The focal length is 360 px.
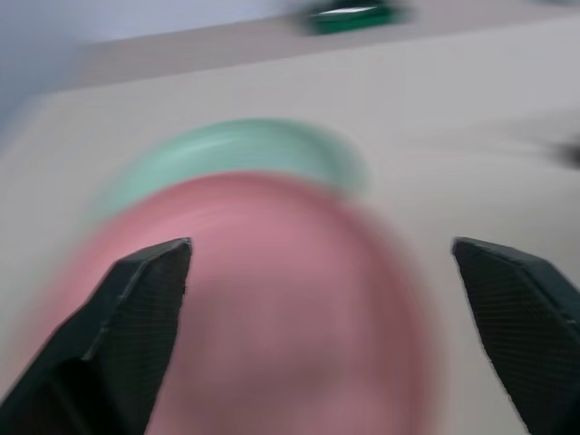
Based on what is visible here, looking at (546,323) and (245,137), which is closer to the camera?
(546,323)

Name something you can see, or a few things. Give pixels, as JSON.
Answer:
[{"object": "pink plate", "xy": [299, 317]}]

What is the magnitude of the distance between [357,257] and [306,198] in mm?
47

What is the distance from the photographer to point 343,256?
0.20 metres

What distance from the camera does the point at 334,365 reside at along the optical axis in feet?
0.57

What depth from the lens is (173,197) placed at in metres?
0.23

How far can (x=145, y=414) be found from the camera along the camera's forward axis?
0.07m

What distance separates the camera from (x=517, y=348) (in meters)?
0.07

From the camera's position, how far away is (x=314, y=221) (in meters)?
0.21

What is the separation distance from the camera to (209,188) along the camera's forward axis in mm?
229

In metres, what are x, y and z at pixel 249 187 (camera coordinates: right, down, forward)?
(-0.025, -0.019, 0.224)

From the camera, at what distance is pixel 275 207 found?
0.22m

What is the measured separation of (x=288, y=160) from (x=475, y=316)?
24.0 centimetres

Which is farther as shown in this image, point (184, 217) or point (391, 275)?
point (184, 217)

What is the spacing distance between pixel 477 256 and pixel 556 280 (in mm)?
21

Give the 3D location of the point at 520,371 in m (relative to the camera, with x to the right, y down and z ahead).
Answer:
(0.047, 0.032, 0.073)

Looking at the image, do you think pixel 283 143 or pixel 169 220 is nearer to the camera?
pixel 169 220

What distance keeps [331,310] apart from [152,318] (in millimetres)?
127
